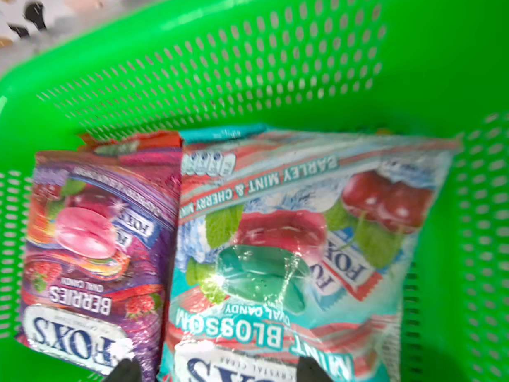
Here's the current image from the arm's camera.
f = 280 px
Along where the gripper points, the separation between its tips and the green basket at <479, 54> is 0.08 metres.
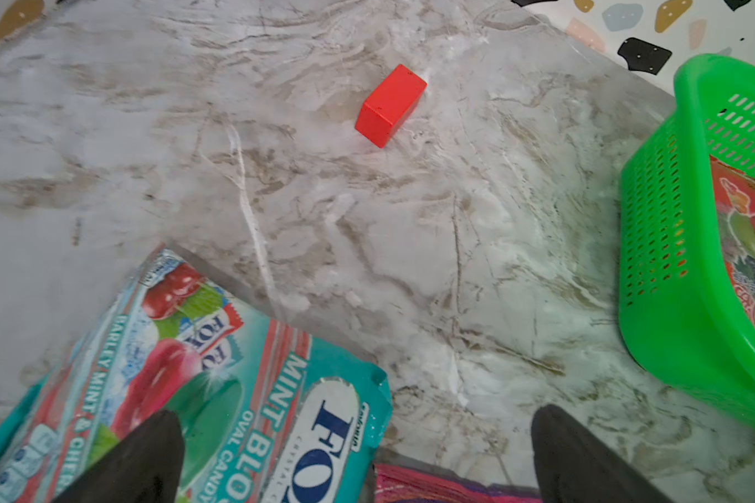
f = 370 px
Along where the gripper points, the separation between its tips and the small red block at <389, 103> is 0.22 metres.
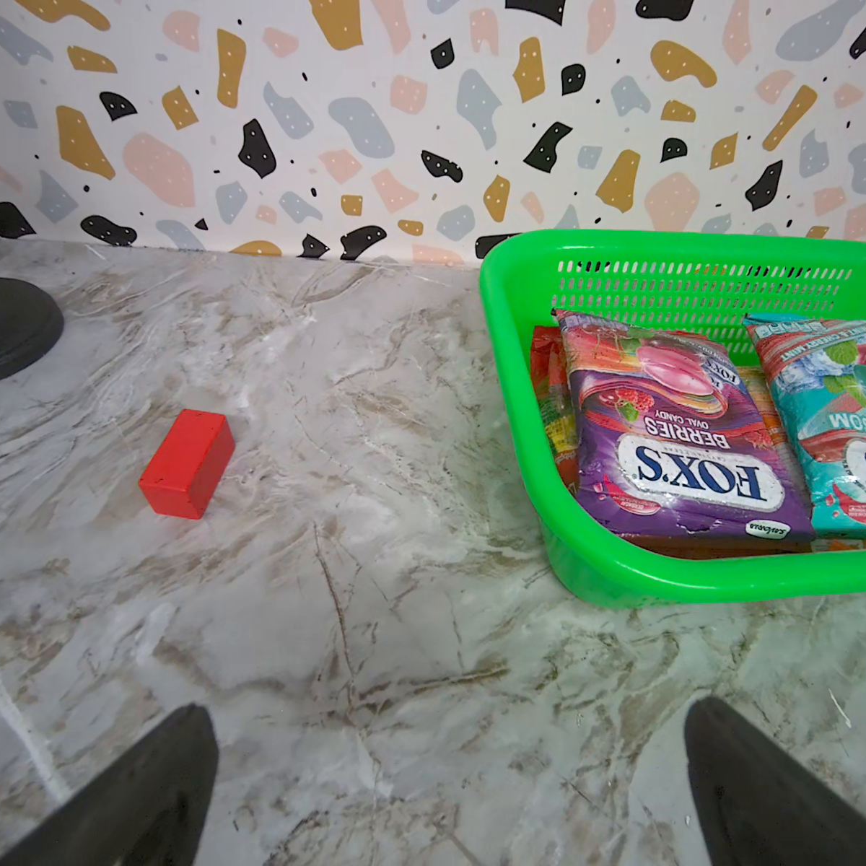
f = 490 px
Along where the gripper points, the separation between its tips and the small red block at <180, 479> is 0.18 metres.
